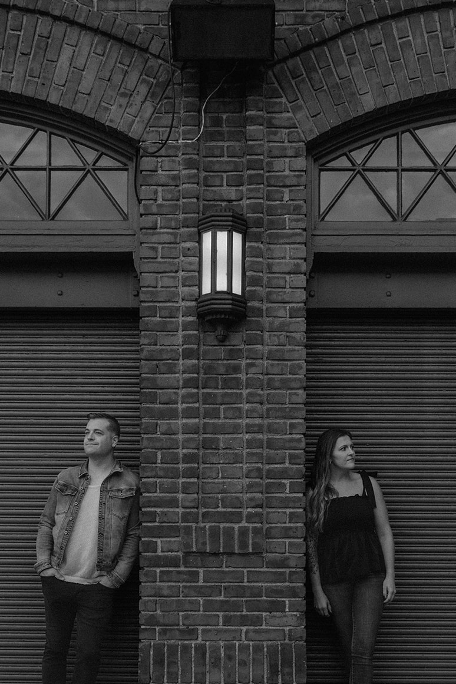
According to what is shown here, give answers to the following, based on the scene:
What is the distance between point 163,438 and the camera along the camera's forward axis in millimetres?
5268

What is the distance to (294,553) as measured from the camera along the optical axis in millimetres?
5201

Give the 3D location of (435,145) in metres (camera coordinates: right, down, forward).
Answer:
(1.33, -1.25, 5.76)

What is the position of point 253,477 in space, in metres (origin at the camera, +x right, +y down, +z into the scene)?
(0.15, 0.79, 5.24)

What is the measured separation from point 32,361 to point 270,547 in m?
1.94

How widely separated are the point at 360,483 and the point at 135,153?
8.10 feet

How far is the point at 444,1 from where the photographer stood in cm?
549

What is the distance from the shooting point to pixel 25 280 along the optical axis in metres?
5.74

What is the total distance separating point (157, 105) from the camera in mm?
5421

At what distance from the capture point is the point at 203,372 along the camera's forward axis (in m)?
5.29

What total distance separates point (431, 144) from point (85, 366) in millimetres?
2635

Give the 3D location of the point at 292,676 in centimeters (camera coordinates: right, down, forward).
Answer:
(37, 191, 510)

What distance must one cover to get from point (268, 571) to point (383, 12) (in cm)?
341

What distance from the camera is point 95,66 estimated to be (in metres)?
5.48

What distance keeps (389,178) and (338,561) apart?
2.41m

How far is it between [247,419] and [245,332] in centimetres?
52

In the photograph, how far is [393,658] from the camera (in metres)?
5.56

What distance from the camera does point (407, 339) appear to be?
579cm
